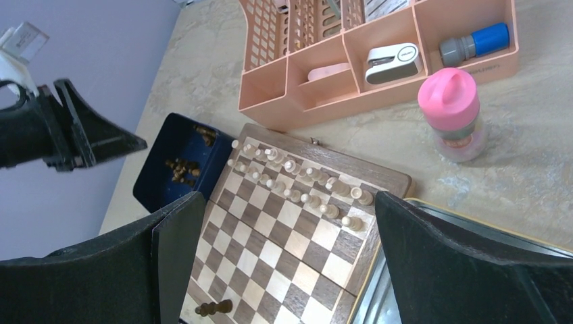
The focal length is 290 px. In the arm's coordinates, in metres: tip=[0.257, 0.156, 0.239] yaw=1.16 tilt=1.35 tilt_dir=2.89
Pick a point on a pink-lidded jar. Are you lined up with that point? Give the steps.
Pink-lidded jar: pixel (448, 100)
Spot straight below the gripper: (408, 246)
Gap right in the image ≈ 0.074 m
Gap up in the image ≈ 0.087 m
Image right, in the arm's axes = (cos(yaw), sin(yaw)) = (cos(1.16), sin(1.16)) = (0.399, 0.917)
Image up, in the arm's axes = (-sin(yaw), cos(yaw)) = (-0.917, 0.399)
Move = gap right × image right + gap up × image up = 0.074 × (0.399, 0.917) + 0.087 × (-0.917, 0.399) = (-0.050, 0.103) m
New position = tip + move = (0.257, 0.156) + (-0.050, 0.103) = (0.207, 0.259) m
Distance to move = √((-0.050)² + 0.103²) = 0.114 m
Lined up (within 0.02 m)? 0.114 ≥ 0.02, so no
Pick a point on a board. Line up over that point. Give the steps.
Board: pixel (283, 262)
Spot straight below the gripper: (408, 246)
Gap right in the image ≈ -0.151 m
Gap up in the image ≈ -0.012 m
Image right, in the arm's axes = (cos(yaw), sin(yaw)) = (cos(1.16), sin(1.16)) = (0.399, 0.917)
Image up, in the arm's axes = (-sin(yaw), cos(yaw)) = (-0.917, 0.399)
Move = gap right × image right + gap up × image up = -0.151 × (0.399, 0.917) + (-0.012) × (-0.917, 0.399) = (-0.049, -0.143) m
New position = tip + move = (0.257, 0.156) + (-0.049, -0.143) = (0.208, 0.013) m
Distance to move = √((-0.049)² + (-0.143)²) = 0.151 m
Lined up already (within 0.02 m)? 0.151 ≥ 0.02, so no
